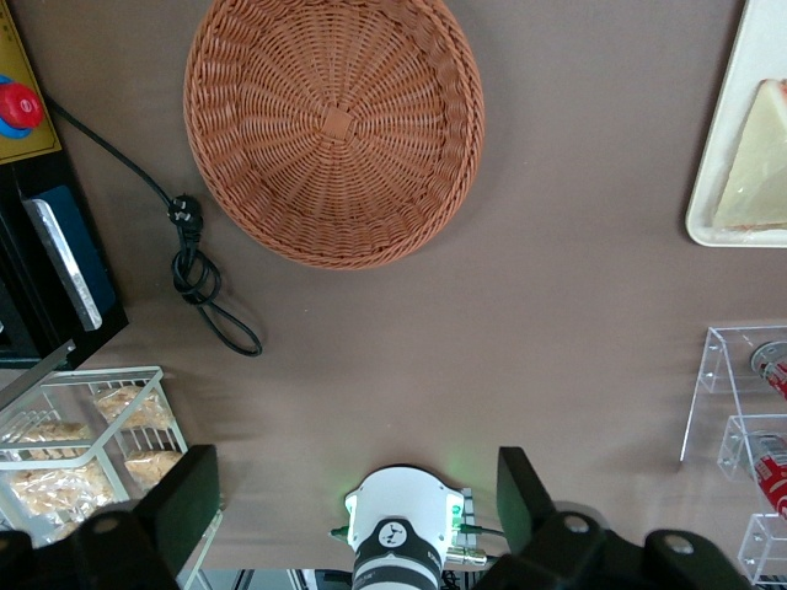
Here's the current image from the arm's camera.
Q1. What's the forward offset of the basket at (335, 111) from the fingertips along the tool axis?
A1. 0.36 meters

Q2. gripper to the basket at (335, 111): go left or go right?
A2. left

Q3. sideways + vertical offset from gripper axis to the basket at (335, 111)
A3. 0.05 meters left, 0.19 meters up

